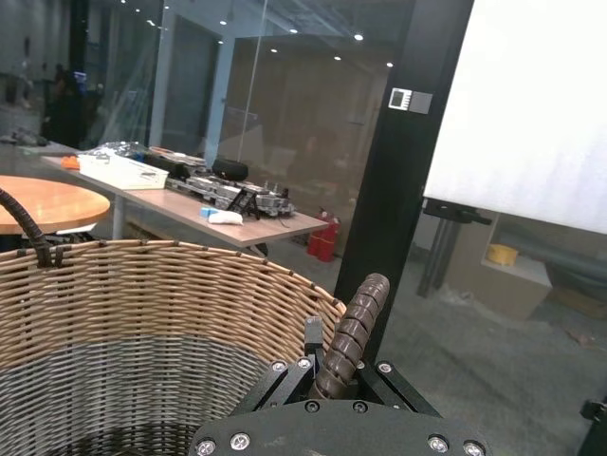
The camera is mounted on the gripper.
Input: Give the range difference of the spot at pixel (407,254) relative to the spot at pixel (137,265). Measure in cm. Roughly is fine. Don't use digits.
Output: One hundred thirty-two centimetres.
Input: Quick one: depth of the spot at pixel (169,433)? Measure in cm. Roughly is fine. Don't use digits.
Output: Forty-five centimetres.
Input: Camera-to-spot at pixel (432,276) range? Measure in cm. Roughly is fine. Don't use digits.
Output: One hundred sixty-seven centimetres.
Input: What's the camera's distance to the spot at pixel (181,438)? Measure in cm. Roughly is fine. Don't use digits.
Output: Forty-five centimetres.
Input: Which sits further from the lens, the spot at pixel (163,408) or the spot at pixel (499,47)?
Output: The spot at pixel (499,47).
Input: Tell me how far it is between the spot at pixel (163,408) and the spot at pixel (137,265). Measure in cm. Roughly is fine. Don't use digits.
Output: Eighteen centimetres.
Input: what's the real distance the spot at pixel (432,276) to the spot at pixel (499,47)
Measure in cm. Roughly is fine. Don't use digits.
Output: Ninety-four centimetres.
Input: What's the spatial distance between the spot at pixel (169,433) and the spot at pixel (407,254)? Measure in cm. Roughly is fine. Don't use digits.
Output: One hundred forty-three centimetres.
